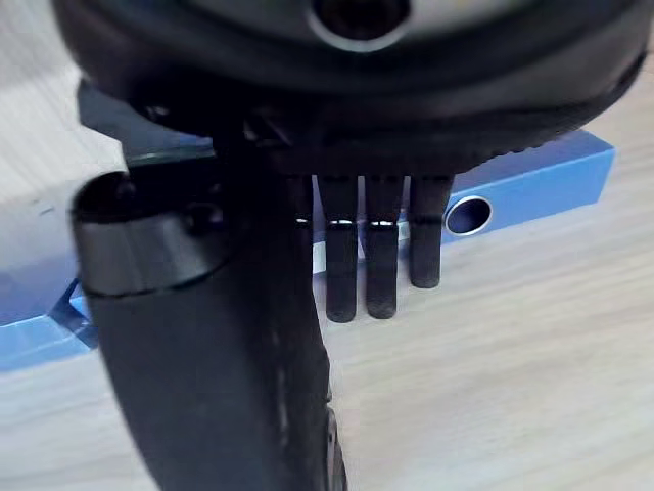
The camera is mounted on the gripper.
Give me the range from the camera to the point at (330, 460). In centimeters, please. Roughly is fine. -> 8 centimeters
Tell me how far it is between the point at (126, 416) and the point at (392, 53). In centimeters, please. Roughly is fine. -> 8 centimeters
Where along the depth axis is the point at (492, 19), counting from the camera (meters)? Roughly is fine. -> 0.04 meters
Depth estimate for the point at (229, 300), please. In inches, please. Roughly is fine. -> 2 inches
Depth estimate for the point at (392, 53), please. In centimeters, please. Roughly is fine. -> 4 centimeters
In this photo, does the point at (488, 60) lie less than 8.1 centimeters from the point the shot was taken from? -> yes
